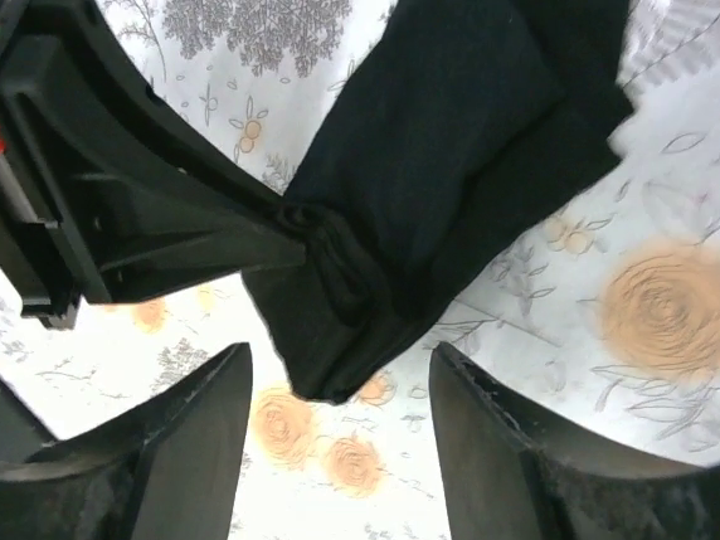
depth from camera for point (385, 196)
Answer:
8.6 inches
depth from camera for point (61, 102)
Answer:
5.5 inches
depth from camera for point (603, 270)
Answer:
7.7 inches
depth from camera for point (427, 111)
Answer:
8.4 inches
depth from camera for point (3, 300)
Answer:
14.6 inches
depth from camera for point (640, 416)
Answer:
7.4 inches
